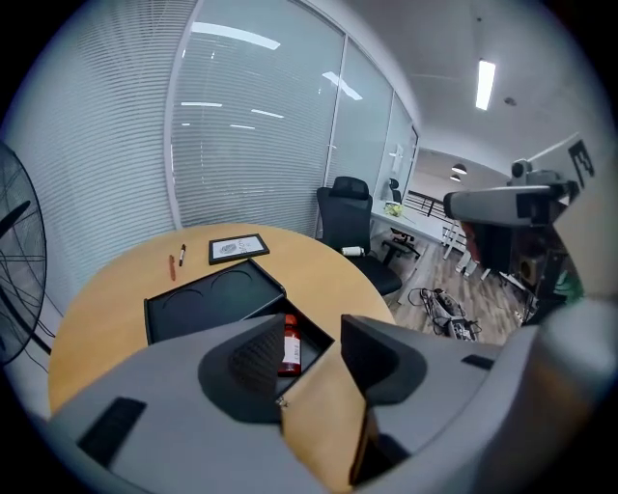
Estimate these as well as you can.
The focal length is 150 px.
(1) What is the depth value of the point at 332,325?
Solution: 0.291m.
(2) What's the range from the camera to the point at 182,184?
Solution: 0.547m.
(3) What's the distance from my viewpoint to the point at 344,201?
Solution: 1.160m.
